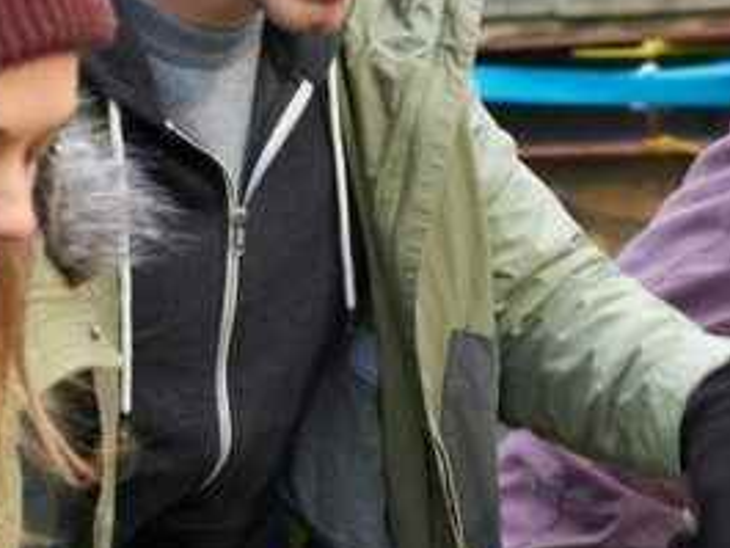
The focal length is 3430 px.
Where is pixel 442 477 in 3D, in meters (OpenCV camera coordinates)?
(0.07, 0.17, 2.93)

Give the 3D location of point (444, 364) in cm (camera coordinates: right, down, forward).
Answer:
(7, 8, 291)

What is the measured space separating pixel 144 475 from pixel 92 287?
231mm

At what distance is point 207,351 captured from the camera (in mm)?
2806

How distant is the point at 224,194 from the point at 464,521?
379 mm

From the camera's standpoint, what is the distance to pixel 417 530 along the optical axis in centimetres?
296

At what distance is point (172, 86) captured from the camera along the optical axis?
282 centimetres

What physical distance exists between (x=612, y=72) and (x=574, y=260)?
267 inches

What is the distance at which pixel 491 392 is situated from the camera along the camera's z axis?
9.69 ft

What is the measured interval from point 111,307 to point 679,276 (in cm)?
98

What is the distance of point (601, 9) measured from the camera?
9.87m

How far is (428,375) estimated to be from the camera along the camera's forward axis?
2.89m

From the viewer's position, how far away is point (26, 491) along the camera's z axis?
8.59ft

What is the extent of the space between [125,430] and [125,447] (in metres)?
0.01

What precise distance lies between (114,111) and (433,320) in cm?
37

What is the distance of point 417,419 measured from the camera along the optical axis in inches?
115

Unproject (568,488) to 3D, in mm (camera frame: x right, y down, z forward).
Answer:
(205, 217, 3455)

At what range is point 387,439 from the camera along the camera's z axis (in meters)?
2.93
